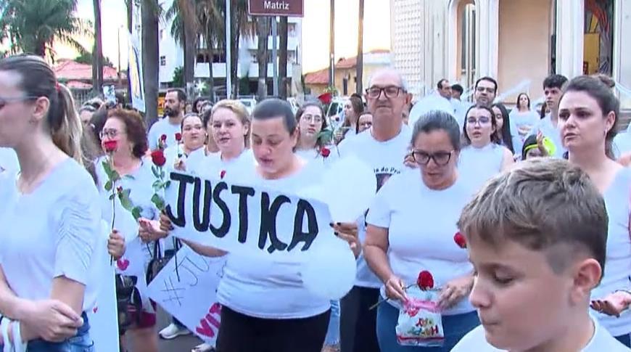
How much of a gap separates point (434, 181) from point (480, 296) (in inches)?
89.9

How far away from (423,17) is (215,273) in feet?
85.5

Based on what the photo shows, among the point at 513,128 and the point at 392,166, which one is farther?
the point at 513,128

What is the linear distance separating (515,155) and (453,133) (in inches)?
137

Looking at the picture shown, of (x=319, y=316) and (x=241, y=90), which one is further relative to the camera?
(x=241, y=90)

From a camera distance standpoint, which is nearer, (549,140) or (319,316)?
(319,316)

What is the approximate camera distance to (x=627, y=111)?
64.6ft

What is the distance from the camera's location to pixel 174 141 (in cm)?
937

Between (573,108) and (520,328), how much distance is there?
7.52ft

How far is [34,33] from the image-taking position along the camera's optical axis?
54.3m

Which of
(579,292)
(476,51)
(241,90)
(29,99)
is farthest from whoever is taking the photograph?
(241,90)

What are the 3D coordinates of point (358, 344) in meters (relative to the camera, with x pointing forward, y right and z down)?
(4.67, 0.25, 0.98)

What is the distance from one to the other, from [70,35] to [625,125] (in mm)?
47065

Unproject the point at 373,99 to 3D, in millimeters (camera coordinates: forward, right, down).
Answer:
(5055, 363, -479)

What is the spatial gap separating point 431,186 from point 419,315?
24.5 inches

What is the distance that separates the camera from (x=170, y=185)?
408cm

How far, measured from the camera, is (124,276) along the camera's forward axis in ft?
16.7

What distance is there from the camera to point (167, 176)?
413 centimetres

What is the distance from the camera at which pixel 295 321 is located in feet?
12.5

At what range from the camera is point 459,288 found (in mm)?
3564

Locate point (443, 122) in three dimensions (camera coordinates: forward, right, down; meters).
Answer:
(3.72, 0.59, -0.25)

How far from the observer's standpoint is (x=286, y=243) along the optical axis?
3.72 metres

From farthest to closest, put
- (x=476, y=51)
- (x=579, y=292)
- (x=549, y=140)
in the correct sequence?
(x=476, y=51) → (x=549, y=140) → (x=579, y=292)
